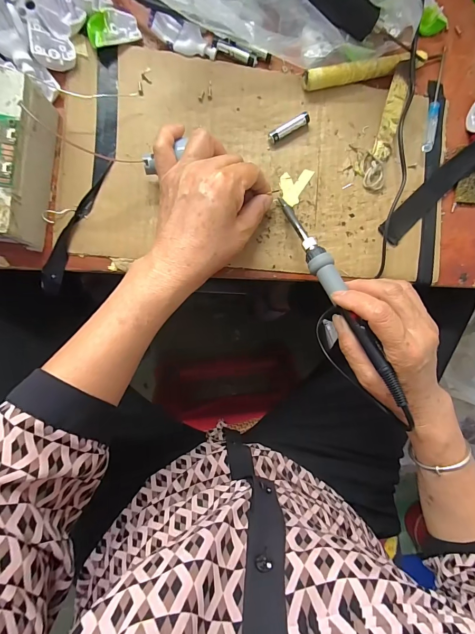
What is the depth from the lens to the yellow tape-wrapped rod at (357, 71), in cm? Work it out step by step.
Opposite edges: (302, 81), (427, 58)
Real size across the view: about 12.3 cm
Apparent size = sqrt((427 - 302)^2 + (81 - 58)^2) = 127 px
Focal length: about 330 px
Depth = focal length * real size / apparent size = 330 * 12.3 / 127 = 32.0 cm
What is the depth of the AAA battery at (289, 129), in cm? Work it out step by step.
Opposite edges: (268, 140), (309, 116)
Real size across the view: about 4.5 cm
Apparent size = sqrt((309 - 268)^2 + (140 - 116)^2) = 48 px
Depth = focal length * real size / apparent size = 330 * 4.5 / 48 = 30.9 cm
